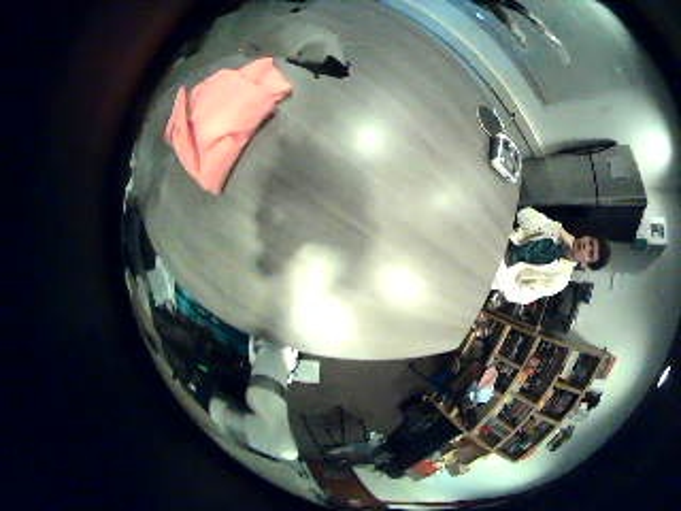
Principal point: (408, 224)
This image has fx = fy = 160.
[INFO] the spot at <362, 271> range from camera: 0.33 meters
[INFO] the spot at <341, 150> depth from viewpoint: 0.30 meters
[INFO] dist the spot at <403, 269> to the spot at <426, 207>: 0.16 meters
